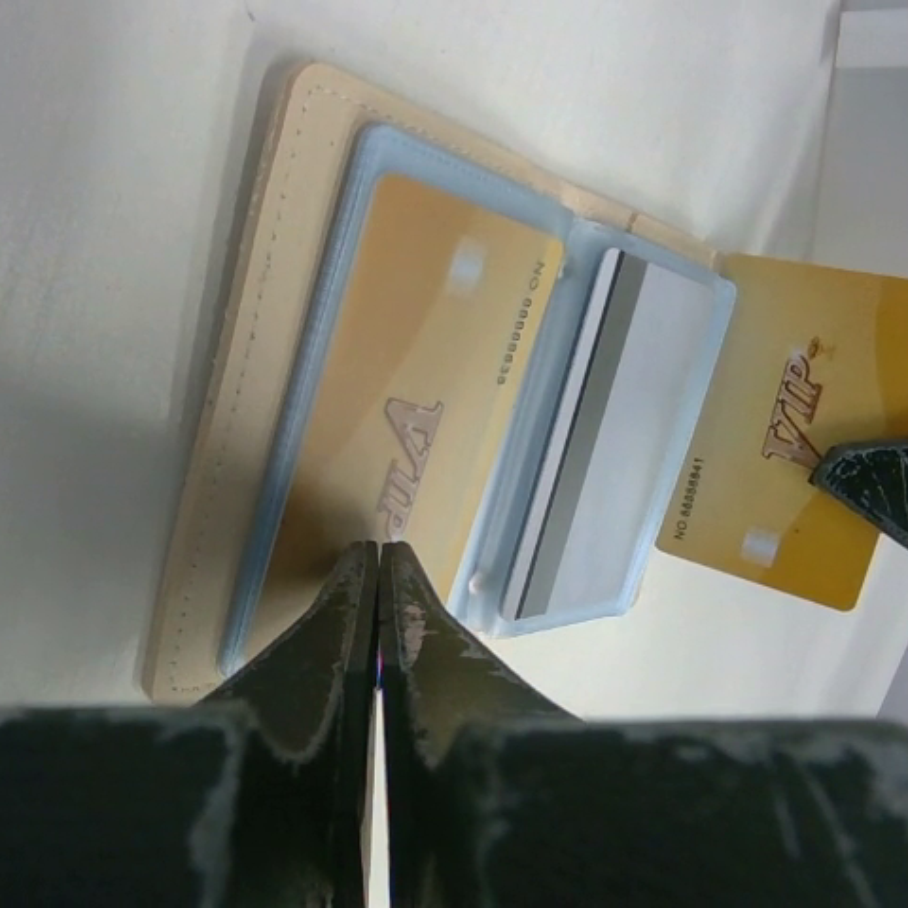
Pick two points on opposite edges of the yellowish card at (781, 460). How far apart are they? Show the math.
True size: about 8.3 cm
Edges: (743, 576), (845, 271)
Size in pixels = sqrt((845 - 743)^2 + (576 - 271)^2) = 322 px
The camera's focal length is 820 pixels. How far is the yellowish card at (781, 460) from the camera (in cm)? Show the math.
Distance from the camera = focal length * true size / size in pixels = 820 * 8.3 / 322 = 21.1 cm
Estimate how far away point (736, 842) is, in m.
0.030
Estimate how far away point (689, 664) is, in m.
0.313
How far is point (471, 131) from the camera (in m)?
0.147
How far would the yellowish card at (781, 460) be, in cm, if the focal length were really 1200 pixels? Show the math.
Distance from the camera = focal length * true size / size in pixels = 1200 * 8.3 / 322 = 30.9 cm
